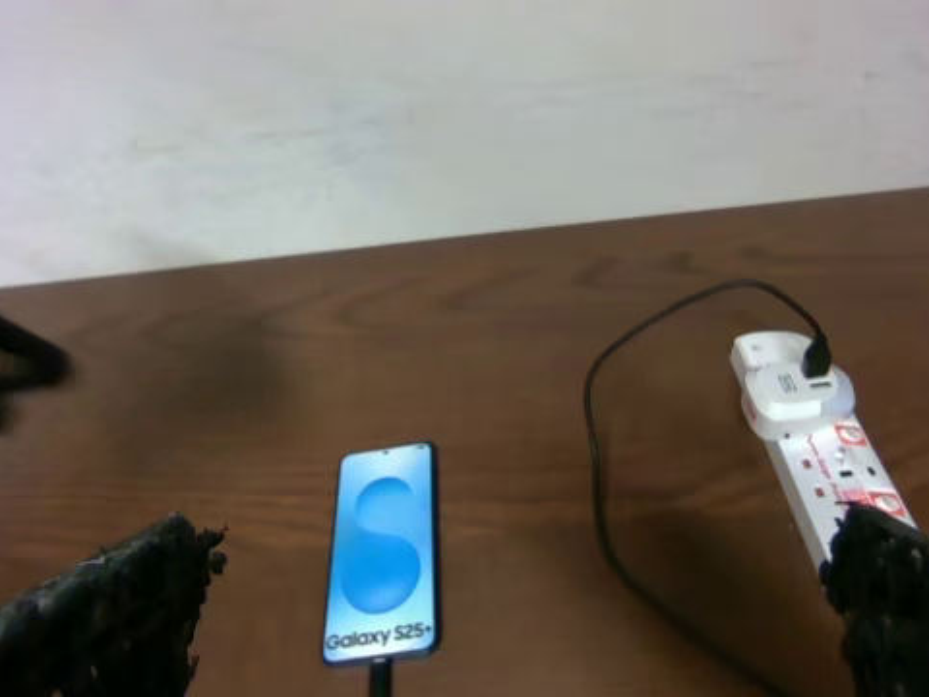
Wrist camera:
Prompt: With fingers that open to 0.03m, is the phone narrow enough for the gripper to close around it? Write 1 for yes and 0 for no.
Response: 0

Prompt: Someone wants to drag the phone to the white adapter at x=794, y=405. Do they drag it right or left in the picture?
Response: right

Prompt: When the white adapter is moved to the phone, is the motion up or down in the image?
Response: down

